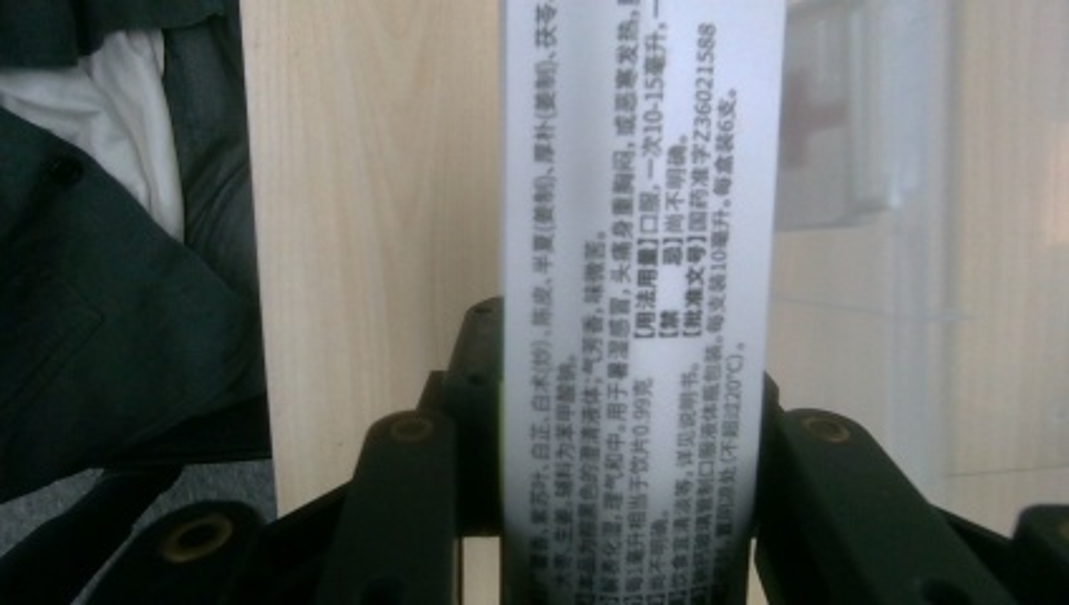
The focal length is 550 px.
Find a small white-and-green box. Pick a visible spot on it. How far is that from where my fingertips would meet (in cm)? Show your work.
Where the fingertips would meet: at (576, 344), depth: about 11.2 cm
Small white-and-green box: at (636, 291), depth: about 6.1 cm
Forward = object depth - fingertip depth = 6.1 - 11.2 = -5.1 cm
Right of the fingertips: about 0.3 cm
Down from the fingertips: about -1.0 cm
Total distance = sqrt(forward^2 + right^2 + down^2) = sqrt((-5.1)^2 + 0.3^2 + (-1.0)^2) = 5.2 cm
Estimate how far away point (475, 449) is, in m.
0.08
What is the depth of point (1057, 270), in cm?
25.7
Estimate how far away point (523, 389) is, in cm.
6.5
